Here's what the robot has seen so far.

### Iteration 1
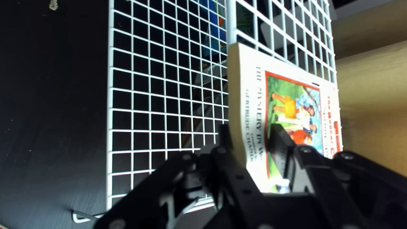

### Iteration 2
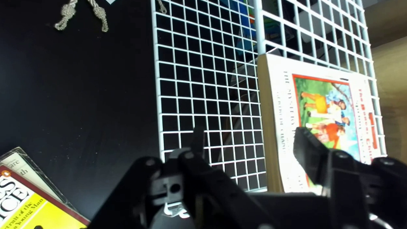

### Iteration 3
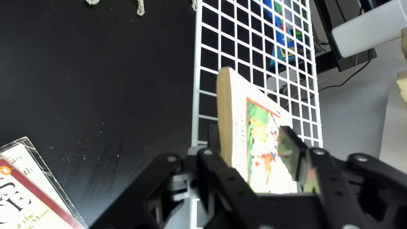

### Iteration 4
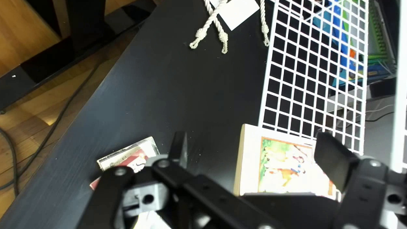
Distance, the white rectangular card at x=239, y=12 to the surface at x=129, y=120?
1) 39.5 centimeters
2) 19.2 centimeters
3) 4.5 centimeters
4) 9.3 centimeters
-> 1
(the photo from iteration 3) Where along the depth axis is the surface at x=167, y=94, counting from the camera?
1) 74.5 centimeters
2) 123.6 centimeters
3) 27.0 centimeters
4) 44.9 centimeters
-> 4
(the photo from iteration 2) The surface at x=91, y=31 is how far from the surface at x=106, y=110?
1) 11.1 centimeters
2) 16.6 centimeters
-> 2
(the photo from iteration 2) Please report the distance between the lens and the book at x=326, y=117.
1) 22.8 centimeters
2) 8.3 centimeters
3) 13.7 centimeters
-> 1
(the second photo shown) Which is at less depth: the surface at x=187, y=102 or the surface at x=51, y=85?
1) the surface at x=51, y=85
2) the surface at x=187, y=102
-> 1
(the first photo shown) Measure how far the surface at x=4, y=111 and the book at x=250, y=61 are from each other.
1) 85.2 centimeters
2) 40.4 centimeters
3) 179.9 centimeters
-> 2
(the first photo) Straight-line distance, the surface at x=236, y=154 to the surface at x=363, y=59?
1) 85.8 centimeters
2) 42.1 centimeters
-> 2
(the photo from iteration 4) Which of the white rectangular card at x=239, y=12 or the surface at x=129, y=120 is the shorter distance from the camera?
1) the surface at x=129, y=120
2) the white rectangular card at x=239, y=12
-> 1
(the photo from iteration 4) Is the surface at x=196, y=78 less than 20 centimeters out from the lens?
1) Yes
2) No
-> 2
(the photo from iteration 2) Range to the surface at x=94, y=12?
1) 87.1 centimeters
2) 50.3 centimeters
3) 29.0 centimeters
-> 2
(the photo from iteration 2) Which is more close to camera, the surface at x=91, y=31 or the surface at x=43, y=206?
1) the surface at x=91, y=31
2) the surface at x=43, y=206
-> 2
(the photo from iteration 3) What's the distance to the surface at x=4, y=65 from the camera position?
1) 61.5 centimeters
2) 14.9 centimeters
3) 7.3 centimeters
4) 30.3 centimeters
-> 4
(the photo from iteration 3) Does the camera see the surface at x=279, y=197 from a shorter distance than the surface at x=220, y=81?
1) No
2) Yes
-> 2
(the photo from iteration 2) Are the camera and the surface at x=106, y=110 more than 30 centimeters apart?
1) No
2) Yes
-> 2
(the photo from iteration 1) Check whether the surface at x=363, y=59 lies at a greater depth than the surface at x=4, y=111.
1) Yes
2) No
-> 1
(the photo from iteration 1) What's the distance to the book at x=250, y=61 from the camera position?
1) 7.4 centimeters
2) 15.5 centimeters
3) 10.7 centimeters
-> 2
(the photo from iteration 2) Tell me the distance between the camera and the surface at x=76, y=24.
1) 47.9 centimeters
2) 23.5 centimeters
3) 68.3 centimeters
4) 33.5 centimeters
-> 1
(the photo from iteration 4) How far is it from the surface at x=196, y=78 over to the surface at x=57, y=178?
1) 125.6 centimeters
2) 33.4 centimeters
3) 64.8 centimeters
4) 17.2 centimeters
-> 2
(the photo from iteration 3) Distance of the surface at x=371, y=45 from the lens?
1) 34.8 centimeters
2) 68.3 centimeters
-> 2
